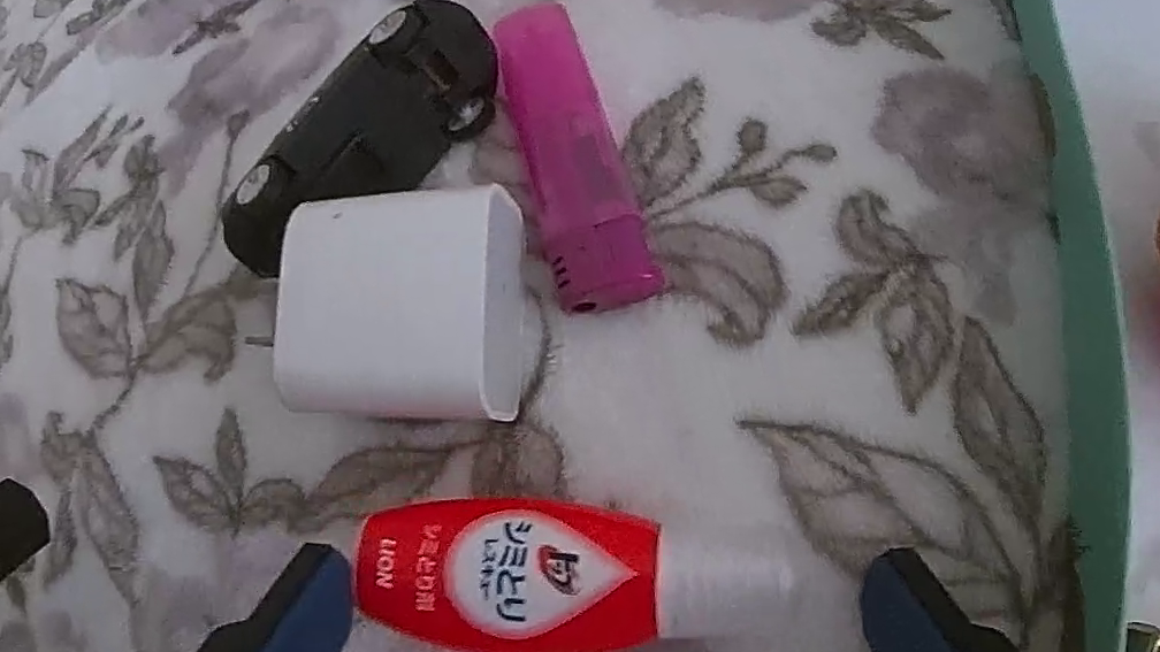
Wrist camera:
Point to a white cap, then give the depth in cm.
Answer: (720,584), 10.7 centimeters
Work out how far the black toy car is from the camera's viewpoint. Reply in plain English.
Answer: Depth: 14.0 centimeters.
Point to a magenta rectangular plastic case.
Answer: (579,166)
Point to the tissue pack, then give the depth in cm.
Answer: I can't spot any tissue pack.
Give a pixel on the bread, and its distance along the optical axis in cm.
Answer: I can't find the bread in this picture.
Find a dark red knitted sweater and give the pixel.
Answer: I can't spot any dark red knitted sweater.
